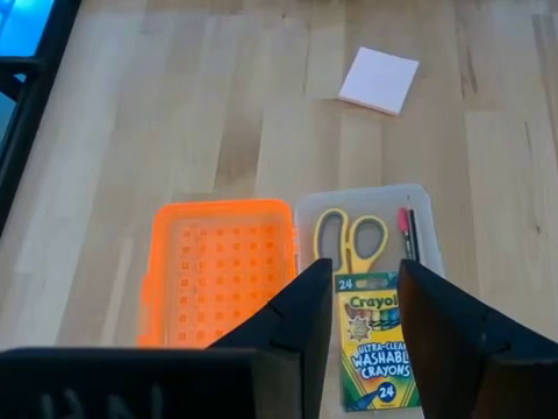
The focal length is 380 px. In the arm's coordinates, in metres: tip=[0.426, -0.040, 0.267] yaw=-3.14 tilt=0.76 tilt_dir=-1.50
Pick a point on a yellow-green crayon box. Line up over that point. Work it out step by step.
Yellow-green crayon box: at (379, 388)
Going straight down, the gripper lands at: (363, 341)
Gap right in the picture ≈ 0.012 m
Gap up in the picture ≈ -0.036 m
Picture right, in the arm's axes = (cos(yaw), sin(yaw)) = (cos(-3.14), sin(-3.14)) = (-1.000, -0.002)
Picture up, in the arm's axes = (-sin(yaw), cos(yaw)) = (0.002, -1.000)
Move = gap right · picture right + gap up · picture up = 0.012 · (-1.000, -0.002) + (-0.036) · (0.002, -1.000) = (-0.012, 0.036) m
New position = tip + move = (0.426, -0.040) + (-0.012, 0.036) = (0.414, -0.004) m
Distance to move = √((-0.012)² + 0.036²) = 0.038 m
Lined up to begin with (within 0.02 m)? 0.038 ≥ 0.02, so no
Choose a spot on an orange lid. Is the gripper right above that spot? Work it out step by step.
Orange lid: at (221, 268)
Going straight down, the gripper lands at: (363, 341)
Gap right in the picture ≈ -0.140 m
Gap up in the picture ≈ 0.073 m
Picture right, in the arm's axes = (cos(yaw), sin(yaw)) = (cos(-3.14), sin(-3.14)) = (-1.000, -0.002)
Picture up, in the arm's axes = (-sin(yaw), cos(yaw)) = (0.002, -1.000)
Move = gap right · picture right + gap up · picture up = -0.140 · (-1.000, -0.002) + 0.073 · (0.002, -1.000) = (0.140, -0.073) m
New position = tip + move = (0.426, -0.040) + (0.140, -0.073) = (0.566, -0.113) m
Distance to move = √(0.140² + (-0.073)²) = 0.158 m
Lined up (within 0.02 m)? 0.158 ≥ 0.02, so no
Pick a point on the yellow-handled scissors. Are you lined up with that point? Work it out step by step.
Yellow-handled scissors: at (358, 267)
Going straight down, the gripper lands at: (363, 341)
Gap right in the picture ≈ -0.002 m
Gap up in the picture ≈ 0.071 m
Picture right, in the arm's axes = (cos(yaw), sin(yaw)) = (cos(-3.14), sin(-3.14)) = (-1.000, -0.002)
Picture up, in the arm's axes = (-sin(yaw), cos(yaw)) = (0.002, -1.000)
Move = gap right · picture right + gap up · picture up = -0.002 · (-1.000, -0.002) + 0.071 · (0.002, -1.000) = (0.002, -0.071) m
New position = tip + move = (0.426, -0.040) + (0.002, -0.071) = (0.428, -0.111) m
Distance to move = √(0.002² + (-0.071)²) = 0.071 m
Lined up (within 0.02 m)? 0.071 ≥ 0.02, so no
